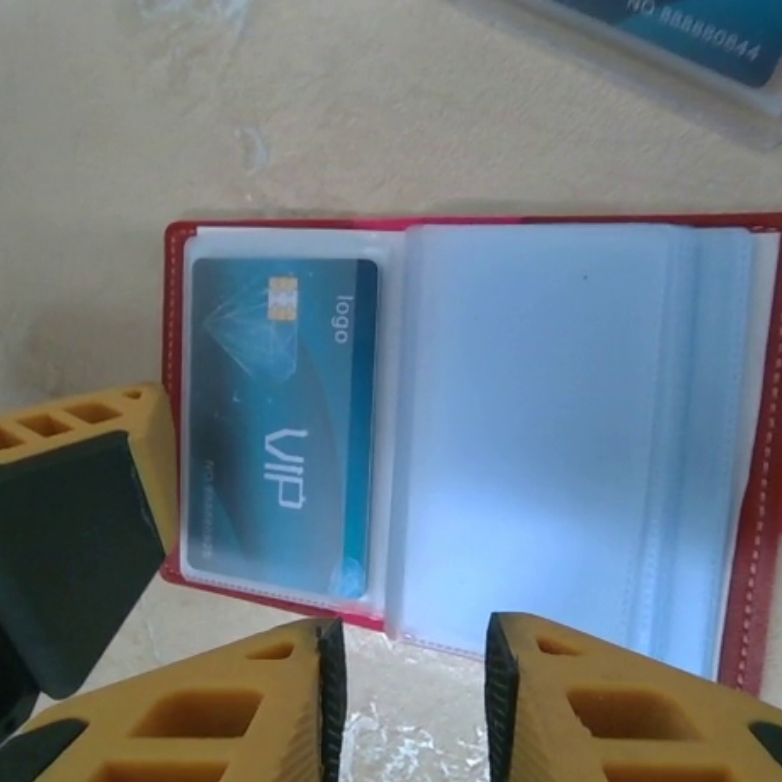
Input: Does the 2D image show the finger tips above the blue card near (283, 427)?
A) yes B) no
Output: B
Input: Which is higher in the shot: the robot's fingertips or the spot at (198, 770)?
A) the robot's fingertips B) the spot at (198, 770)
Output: A
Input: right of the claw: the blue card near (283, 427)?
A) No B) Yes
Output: A
